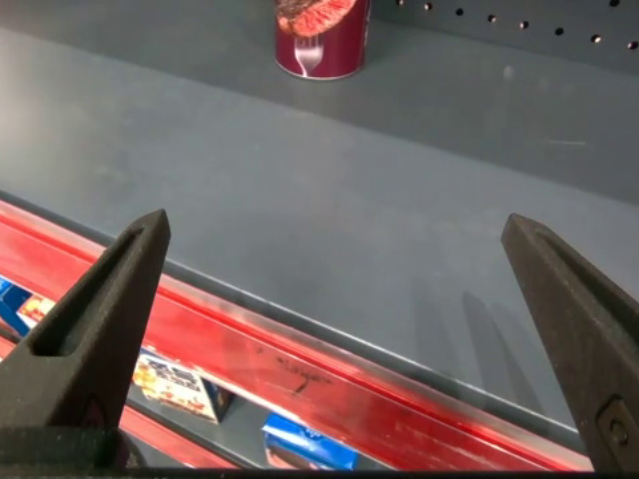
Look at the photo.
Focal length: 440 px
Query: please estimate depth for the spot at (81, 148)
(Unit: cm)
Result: I'd say 23.4 centimetres.
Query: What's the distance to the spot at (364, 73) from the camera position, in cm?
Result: 28.7 centimetres or so.
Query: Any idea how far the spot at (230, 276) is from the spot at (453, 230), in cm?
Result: Roughly 10.4 centimetres.
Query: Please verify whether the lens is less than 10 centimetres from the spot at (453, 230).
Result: No.
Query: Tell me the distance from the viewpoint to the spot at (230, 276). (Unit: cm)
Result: It's about 18.4 centimetres away.
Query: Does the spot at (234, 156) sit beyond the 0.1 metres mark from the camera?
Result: Yes.
